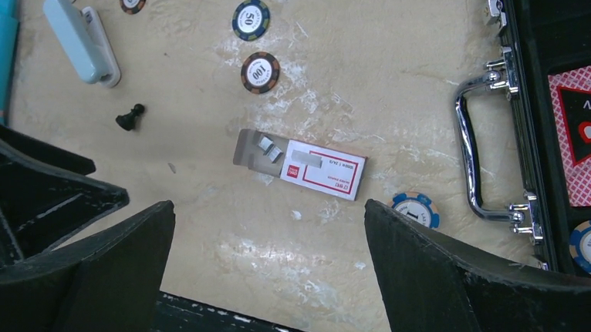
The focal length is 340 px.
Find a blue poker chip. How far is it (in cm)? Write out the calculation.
Location: (251, 18)
Edge pixels: (241, 38), (260, 1)
Apparent span = √((260 − 241)² + (38 − 1)²) = 42 px
True span ≈ 3.9 cm
Distance from the camera = focal length × true span / apparent span = 340 × 3.9 / 42 = 31.6 cm
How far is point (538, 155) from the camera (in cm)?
20.5
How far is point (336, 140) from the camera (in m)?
0.294
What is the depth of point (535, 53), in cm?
20.1
